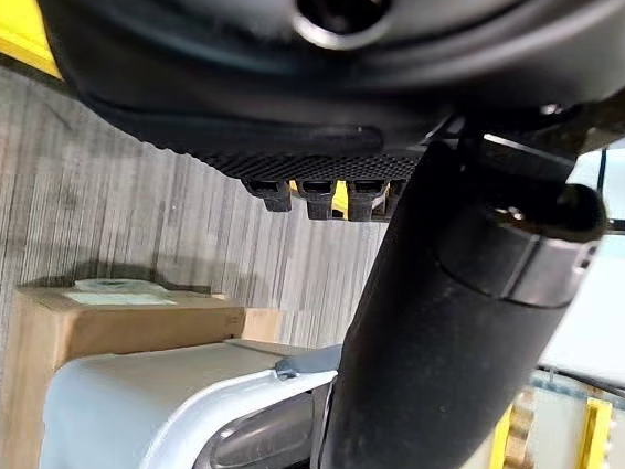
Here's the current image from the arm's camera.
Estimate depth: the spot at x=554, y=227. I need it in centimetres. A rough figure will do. 5 centimetres
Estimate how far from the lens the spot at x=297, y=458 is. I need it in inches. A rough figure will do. 17 inches
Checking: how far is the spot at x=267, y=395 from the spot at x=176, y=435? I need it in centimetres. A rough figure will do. 7 centimetres
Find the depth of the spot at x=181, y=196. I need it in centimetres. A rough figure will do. 73 centimetres
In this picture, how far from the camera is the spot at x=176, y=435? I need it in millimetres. 251 millimetres
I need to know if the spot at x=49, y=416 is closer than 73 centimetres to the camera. yes
